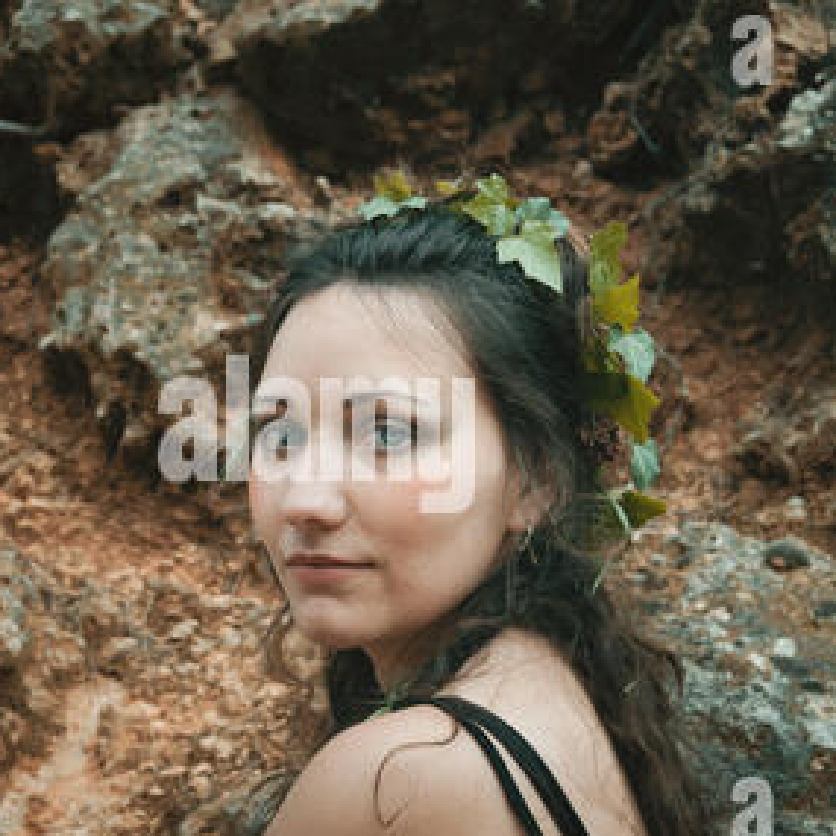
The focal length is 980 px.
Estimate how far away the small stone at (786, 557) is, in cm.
230.7
